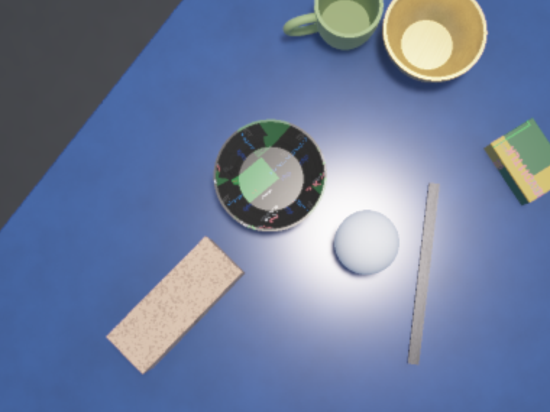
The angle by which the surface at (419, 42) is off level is 0 deg.
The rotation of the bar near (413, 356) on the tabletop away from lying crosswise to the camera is 82 deg.
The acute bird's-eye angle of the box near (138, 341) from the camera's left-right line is 46 deg.
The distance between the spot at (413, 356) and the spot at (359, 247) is 5.4 in.
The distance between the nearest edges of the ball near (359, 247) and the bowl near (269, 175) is 1.2 in.
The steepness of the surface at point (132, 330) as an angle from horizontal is 0 deg.
